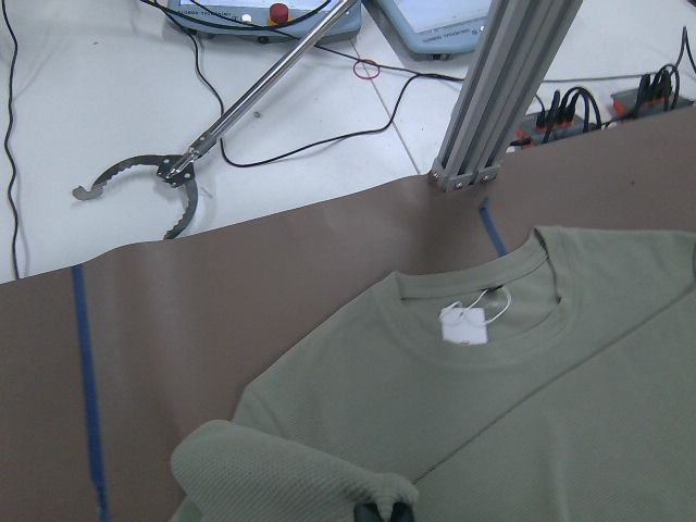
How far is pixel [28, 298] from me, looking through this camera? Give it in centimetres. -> roughly 45.6 centimetres
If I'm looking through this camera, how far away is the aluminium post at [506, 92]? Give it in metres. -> roughly 0.434 metres
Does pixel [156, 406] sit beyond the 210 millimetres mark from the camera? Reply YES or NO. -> YES
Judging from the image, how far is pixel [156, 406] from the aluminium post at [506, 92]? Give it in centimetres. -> roughly 39.7 centimetres
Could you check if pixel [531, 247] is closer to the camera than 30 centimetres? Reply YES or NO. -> NO
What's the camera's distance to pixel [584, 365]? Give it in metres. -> roughly 0.462 metres
